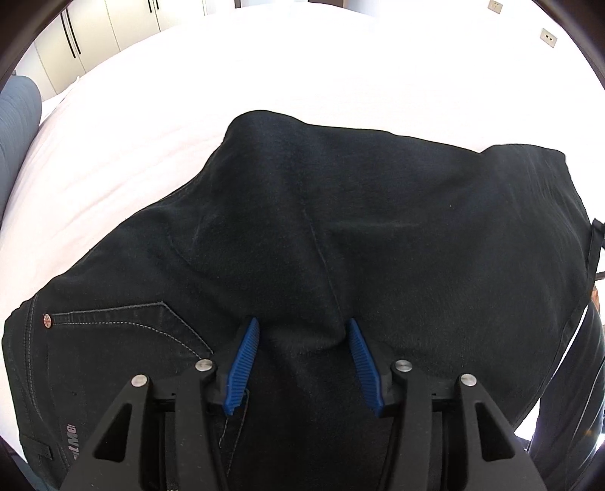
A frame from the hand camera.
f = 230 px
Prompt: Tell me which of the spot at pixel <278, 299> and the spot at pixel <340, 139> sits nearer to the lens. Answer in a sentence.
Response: That's the spot at pixel <278, 299>.

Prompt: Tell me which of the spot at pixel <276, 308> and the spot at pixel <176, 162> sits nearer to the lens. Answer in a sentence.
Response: That's the spot at pixel <276, 308>.

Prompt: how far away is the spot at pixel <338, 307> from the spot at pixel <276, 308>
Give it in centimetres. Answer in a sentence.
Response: It's about 3.4 cm.

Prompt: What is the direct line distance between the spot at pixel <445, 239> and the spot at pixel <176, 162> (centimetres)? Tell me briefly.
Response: Just about 25.3 cm.

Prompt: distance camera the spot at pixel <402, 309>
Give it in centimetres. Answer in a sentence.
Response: I'd estimate 12.8 cm.

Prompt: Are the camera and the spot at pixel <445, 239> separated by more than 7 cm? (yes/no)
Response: Yes

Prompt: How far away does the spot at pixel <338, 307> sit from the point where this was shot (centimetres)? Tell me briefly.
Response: 12.4 cm or so.

